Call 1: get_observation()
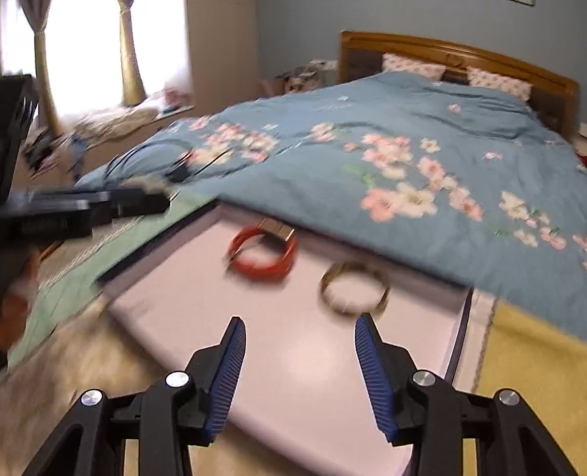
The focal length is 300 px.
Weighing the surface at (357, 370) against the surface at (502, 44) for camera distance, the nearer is the surface at (357, 370).
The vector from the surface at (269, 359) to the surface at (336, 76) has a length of 8.2 feet.
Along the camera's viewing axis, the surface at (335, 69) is 7.2 feet out.
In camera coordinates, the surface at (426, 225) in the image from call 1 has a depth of 1.5 feet.
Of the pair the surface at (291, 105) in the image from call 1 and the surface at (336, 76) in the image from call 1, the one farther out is the surface at (336, 76) in the image from call 1.
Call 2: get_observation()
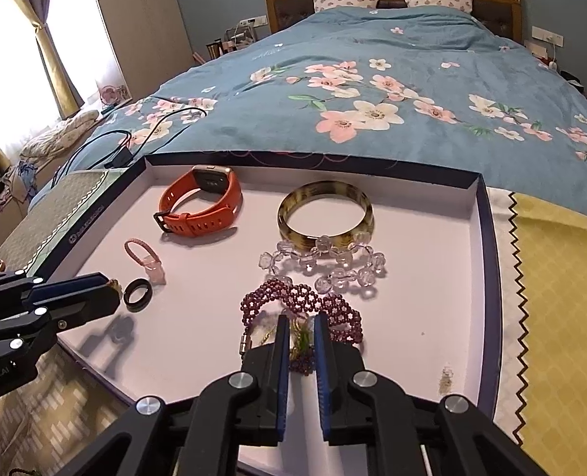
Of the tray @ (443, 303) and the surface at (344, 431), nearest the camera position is the surface at (344, 431).
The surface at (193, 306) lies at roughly 0.5 feet from the camera.
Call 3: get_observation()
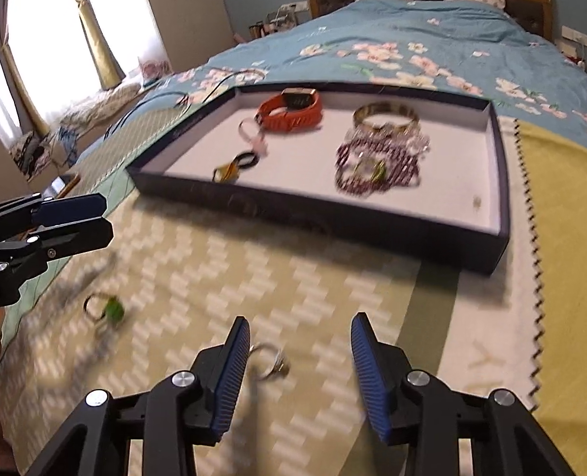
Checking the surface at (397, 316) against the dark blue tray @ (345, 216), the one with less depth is the surface at (397, 316).
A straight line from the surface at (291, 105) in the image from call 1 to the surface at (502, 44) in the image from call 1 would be 5.2 feet long.
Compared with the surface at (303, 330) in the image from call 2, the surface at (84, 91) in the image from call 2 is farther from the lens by 5.6 feet.
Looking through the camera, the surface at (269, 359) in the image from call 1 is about 0.7 feet away.
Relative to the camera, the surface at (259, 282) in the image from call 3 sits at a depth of 0.5 feet.
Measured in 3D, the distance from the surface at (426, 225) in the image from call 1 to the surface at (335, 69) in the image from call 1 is 7.4 feet.
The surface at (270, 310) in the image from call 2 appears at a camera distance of 0.5 feet.
